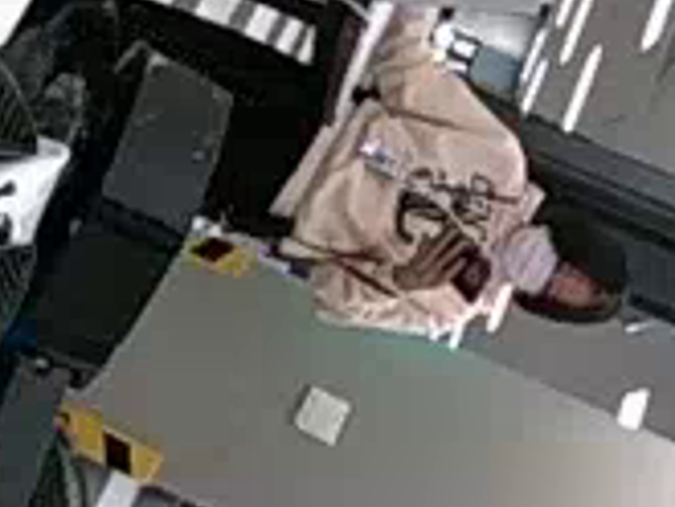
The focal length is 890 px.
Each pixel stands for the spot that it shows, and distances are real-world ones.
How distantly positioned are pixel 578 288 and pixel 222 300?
102.1cm

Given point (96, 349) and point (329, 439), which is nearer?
point (96, 349)

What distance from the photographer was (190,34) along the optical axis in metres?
1.777

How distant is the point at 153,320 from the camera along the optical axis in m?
2.459

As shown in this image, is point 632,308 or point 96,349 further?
point 632,308

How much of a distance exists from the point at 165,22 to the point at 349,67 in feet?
1.762

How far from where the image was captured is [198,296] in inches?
97.94

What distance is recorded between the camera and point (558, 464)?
2393mm

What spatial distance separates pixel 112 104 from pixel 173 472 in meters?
2.268

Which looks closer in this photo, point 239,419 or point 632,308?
point 632,308

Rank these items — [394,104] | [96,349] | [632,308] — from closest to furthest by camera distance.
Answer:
[96,349]
[394,104]
[632,308]

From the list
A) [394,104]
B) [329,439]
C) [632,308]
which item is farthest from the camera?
[329,439]

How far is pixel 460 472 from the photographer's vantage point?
93.62 inches

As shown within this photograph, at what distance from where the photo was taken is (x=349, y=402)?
243.5 cm

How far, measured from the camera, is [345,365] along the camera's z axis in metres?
2.466

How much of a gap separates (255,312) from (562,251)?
0.931 m

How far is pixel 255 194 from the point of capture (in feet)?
5.831

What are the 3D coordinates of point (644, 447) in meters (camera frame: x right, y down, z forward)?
(0.820, 0.518, 2.422)

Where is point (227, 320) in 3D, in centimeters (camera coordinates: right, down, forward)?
(-30.9, 18.5, 247.6)

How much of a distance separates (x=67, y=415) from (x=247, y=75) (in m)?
1.145

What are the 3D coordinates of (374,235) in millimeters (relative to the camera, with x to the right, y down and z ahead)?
(69, -37, 1707)

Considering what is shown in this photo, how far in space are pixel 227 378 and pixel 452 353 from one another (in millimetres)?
622

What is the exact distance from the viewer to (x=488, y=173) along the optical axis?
1.742m
